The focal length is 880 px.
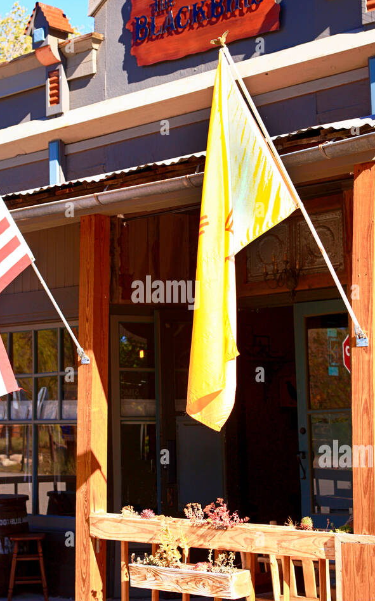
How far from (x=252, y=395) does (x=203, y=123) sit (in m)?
3.30

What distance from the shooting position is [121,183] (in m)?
5.84

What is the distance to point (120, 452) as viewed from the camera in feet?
29.8

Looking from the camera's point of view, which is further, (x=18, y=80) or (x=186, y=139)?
(x=18, y=80)

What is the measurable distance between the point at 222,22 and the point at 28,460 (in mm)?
5100

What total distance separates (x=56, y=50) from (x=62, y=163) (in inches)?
46.9

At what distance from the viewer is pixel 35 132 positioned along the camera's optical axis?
9.47 metres

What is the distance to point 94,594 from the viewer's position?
19.2ft

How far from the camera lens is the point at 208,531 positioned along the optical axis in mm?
5133

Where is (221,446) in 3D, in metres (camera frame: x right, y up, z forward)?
(0.35, -1.51, 9.09)

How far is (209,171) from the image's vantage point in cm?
506

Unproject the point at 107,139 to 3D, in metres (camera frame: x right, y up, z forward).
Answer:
(-0.81, 1.63, 9.00)

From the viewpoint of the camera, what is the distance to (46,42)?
31.3ft

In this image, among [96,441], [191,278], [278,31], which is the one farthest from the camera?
[191,278]

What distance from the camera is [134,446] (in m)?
9.17

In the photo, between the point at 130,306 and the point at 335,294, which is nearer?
the point at 335,294

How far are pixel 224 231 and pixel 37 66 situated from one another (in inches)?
221

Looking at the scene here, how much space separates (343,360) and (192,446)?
2.23m

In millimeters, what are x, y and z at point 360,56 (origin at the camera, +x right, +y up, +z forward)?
(1361, 1927, 7070)

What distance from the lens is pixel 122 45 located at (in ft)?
29.4

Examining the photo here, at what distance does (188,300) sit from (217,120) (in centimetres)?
428

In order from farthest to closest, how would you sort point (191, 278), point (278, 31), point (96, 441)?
point (191, 278) > point (278, 31) > point (96, 441)

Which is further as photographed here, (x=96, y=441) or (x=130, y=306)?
(x=130, y=306)
